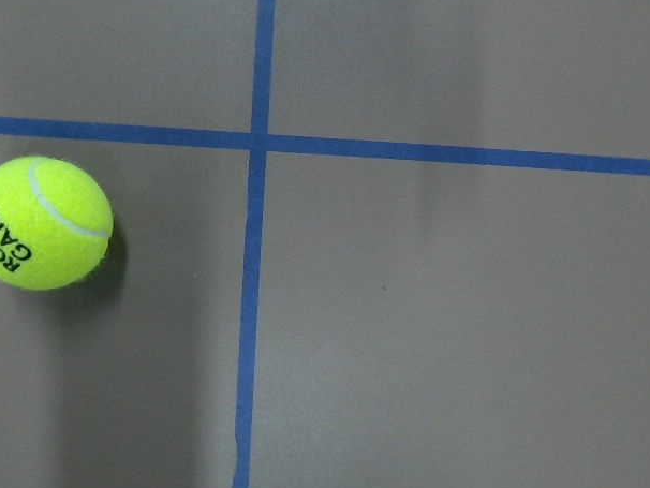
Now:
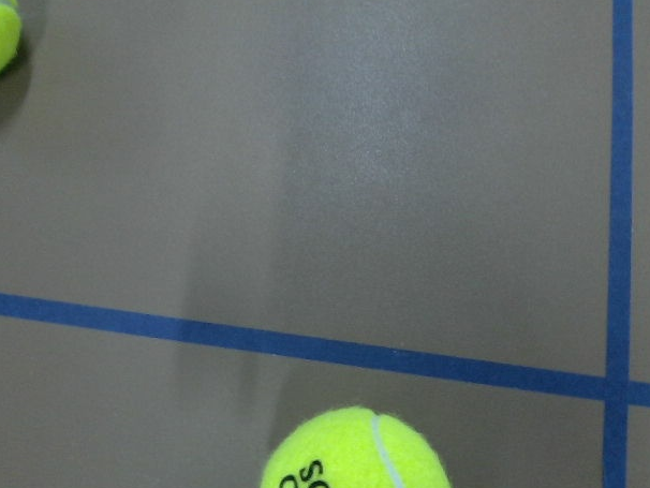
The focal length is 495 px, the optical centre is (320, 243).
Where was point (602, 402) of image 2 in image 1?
[247, 151]
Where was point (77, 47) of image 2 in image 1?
out of view
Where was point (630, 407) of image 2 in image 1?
[268, 152]
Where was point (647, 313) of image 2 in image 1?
[282, 83]
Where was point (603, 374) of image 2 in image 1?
[248, 131]
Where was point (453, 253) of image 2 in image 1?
[133, 44]
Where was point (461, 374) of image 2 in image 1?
[144, 138]
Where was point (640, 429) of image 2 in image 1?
[274, 167]
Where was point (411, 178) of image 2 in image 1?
out of view
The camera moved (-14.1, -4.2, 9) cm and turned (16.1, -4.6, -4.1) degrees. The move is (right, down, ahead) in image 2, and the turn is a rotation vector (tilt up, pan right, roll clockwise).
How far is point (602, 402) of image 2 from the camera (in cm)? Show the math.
In image 1: (247, 151)
Lens distortion: small
Without the rotation = (247, 151) rotated by (-16.1, 4.6, 4.1) degrees = (290, 288)
Parallax in x = 290 − 602 = -312 px
Pixels from centre = 290 − 320 = -30 px
Depth = (focal length × move right − pixels from centre × move ahead) / parallax = (495 × (-14.1) − (-30) × 9) / (-312) = (-6979.5 − (-270)) / (-312) = -6709.5 / (-312) = 21.5 cm
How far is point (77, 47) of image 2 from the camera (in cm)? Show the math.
In image 1: out of view, so can't triangulate
Depth by eye ≈ 25.3 cm
